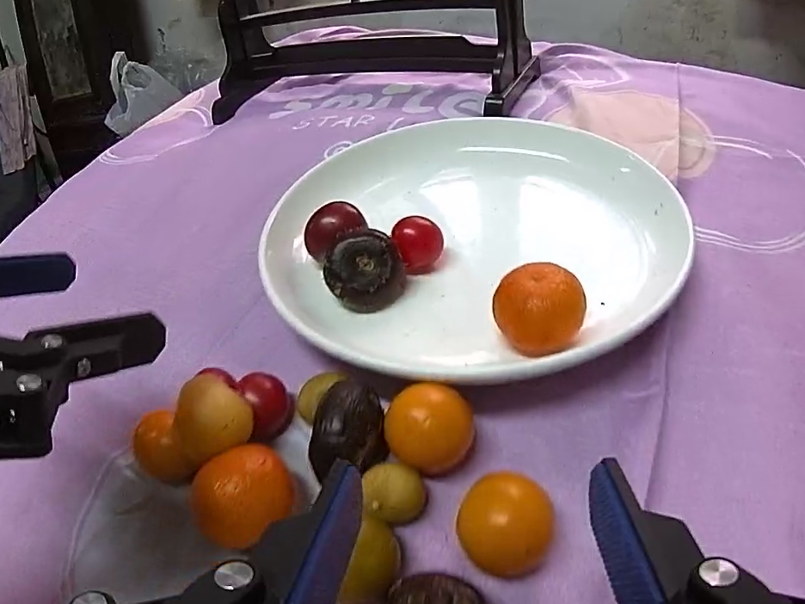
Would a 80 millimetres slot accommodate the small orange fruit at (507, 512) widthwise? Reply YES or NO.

YES

